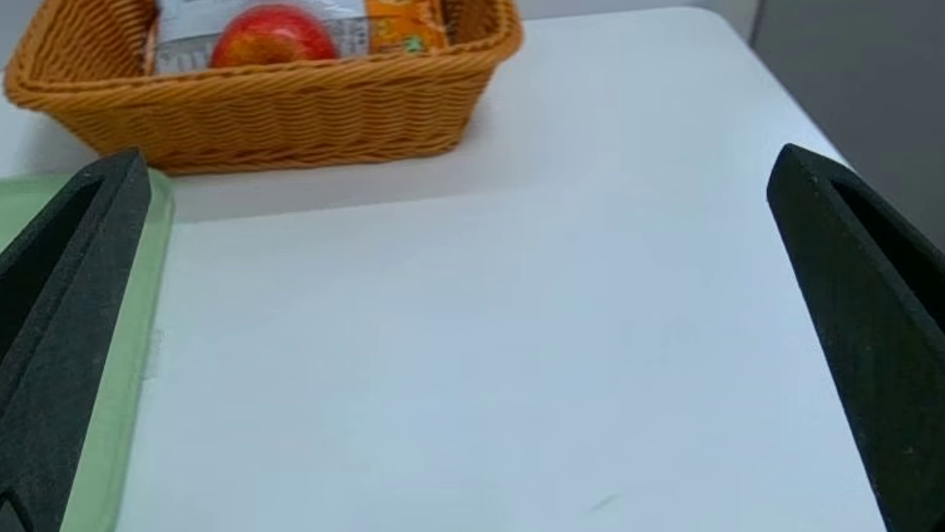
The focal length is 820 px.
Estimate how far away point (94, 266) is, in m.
0.099
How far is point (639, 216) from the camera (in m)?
0.456
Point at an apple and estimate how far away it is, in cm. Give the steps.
Location: (275, 34)
Edges: (220, 37), (326, 29)
Span in pixels = sqrt((326 - 220)**2 + (37 - 29)**2) = 106 px
True span ~ 6.2 cm
Distance = focal length * true span / span in pixels = 820 * 6.2 / 106 = 48.0 cm
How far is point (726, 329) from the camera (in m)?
0.391
